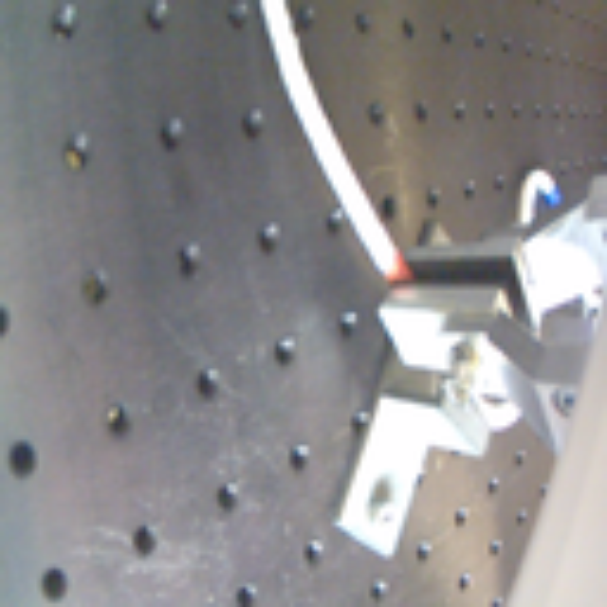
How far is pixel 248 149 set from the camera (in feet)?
0.441

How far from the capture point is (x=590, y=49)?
28.3 cm

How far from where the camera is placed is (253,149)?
135 mm

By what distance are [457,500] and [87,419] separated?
0.144m

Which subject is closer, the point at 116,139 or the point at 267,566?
the point at 116,139

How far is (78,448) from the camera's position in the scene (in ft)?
0.353

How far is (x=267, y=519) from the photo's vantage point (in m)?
0.138

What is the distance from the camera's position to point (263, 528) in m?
0.137

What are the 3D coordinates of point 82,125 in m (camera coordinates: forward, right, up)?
(0.108, -0.051, 0.032)

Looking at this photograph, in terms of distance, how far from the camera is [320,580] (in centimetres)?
14.9

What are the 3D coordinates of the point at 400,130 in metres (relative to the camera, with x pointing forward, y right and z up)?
(0.169, 0.035, 0.046)

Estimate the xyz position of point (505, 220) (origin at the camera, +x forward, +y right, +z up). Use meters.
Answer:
(0.210, 0.090, 0.029)

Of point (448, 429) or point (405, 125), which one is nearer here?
point (448, 429)

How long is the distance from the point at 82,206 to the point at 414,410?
0.342ft

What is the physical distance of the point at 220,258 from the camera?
0.425 feet

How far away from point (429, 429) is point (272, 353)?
2.25 inches

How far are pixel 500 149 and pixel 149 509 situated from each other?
180 mm

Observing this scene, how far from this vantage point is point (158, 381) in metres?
0.120

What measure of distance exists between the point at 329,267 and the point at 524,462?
13.9cm

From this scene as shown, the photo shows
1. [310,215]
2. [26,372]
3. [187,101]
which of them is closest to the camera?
[26,372]

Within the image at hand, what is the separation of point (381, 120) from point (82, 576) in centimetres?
13.7

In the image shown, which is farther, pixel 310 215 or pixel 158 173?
pixel 310 215

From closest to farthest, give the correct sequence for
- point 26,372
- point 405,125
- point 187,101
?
point 26,372, point 187,101, point 405,125
